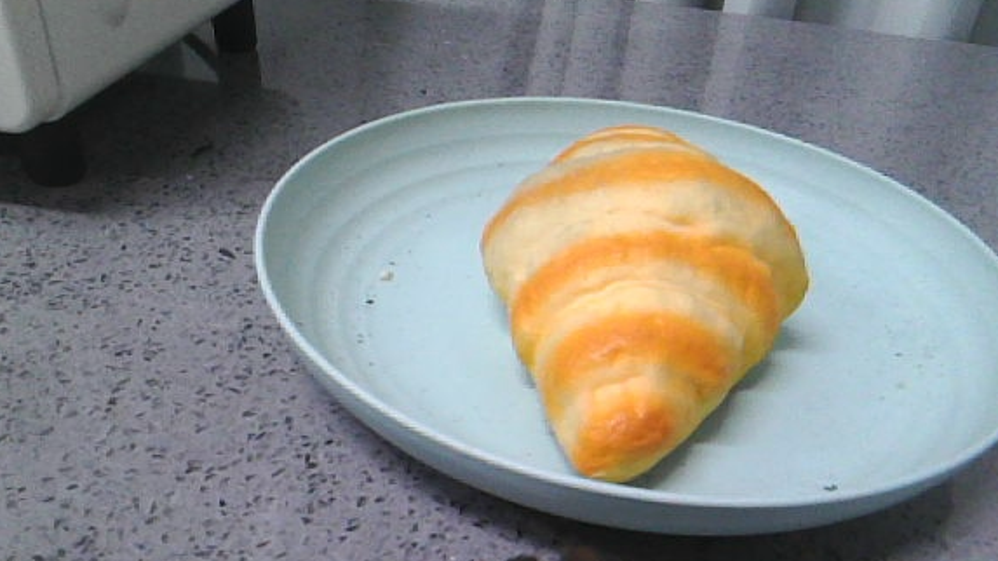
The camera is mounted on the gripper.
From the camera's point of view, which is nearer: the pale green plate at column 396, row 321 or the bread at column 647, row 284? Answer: The bread
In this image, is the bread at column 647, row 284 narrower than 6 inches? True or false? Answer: True
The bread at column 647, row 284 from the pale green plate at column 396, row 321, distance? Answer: 76 millimetres
